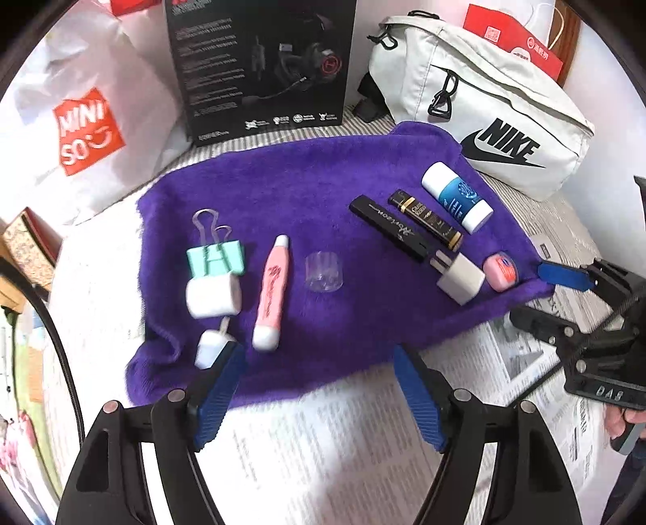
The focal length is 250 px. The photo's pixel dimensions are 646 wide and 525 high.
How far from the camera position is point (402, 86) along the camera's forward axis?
232 millimetres

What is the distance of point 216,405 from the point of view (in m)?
0.08

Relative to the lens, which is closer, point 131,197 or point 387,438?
point 387,438

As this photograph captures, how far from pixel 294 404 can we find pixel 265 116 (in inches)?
12.68

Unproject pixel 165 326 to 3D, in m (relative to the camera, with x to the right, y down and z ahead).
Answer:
(-0.102, 0.030, 0.140)

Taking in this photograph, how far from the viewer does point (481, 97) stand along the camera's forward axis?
0.19m

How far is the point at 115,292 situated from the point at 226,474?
7.40 inches

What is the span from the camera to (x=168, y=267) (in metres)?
0.17

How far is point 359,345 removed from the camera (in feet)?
0.54

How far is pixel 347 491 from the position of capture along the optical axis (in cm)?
12.0

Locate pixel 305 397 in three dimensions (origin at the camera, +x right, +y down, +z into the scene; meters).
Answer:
(-0.009, 0.077, 0.152)

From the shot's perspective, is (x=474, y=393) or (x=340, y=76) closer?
(x=474, y=393)

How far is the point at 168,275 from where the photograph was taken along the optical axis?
164 millimetres

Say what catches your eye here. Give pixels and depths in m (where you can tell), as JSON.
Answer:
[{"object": "white tape roll", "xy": [214, 295], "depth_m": 0.149}, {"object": "mint-green binder clip", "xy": [216, 255], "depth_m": 0.173}, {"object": "clear plastic cap", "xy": [324, 271]}, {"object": "purple fleece towel", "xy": [323, 190], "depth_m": 0.229}, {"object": "pink pen-shaped tube", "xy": [271, 293], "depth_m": 0.167}, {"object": "small white cap", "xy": [210, 347], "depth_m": 0.138}]

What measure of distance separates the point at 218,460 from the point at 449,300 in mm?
212

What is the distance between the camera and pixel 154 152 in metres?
0.22

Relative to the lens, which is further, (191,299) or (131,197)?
(131,197)

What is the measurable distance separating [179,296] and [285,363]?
0.09 metres
